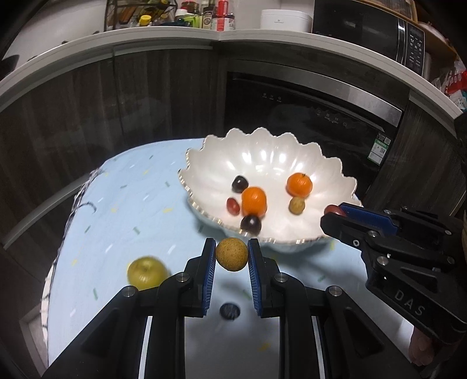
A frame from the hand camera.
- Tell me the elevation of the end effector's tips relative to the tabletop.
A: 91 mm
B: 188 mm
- A
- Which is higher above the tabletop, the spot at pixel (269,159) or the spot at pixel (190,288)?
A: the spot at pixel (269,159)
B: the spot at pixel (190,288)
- B
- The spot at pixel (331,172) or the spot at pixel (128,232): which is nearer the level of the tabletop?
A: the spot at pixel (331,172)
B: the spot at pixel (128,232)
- B
